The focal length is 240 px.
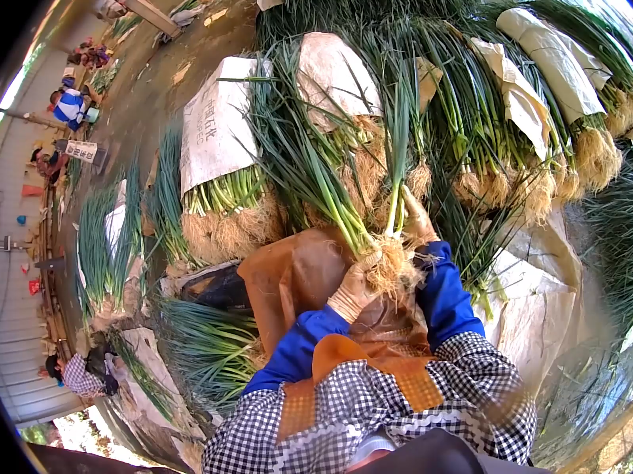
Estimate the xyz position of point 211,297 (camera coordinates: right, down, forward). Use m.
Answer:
(-0.469, 0.266, 0.982)

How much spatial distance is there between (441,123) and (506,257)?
1.653 feet

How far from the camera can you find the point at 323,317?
43.6 cm

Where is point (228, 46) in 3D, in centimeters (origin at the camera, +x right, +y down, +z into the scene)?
(-61.9, -125.7, 116.1)

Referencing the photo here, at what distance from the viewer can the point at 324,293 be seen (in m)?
0.496

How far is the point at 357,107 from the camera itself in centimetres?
58.9

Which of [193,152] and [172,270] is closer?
[193,152]

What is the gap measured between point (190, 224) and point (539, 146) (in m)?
1.097

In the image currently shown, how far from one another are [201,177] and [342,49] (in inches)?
25.13

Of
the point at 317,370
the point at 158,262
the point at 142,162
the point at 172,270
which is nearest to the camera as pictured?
the point at 317,370

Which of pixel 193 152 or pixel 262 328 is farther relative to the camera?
pixel 193 152

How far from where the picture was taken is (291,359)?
38.7 centimetres

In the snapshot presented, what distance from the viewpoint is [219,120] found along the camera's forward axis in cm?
69.5

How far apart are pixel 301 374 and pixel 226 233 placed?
46.3cm

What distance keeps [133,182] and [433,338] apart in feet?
6.513

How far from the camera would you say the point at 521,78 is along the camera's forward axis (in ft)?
1.303

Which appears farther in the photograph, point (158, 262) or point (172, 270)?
point (158, 262)

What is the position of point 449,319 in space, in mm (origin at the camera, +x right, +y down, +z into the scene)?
(241, 152, 379)

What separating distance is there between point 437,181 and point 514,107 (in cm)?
33.4

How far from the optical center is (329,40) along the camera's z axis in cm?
67.6

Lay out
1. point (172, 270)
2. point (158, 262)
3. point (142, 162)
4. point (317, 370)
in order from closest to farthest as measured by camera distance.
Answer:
point (317, 370) → point (172, 270) → point (158, 262) → point (142, 162)

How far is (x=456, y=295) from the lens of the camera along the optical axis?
40.8 cm

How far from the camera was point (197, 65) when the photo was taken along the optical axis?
1278mm
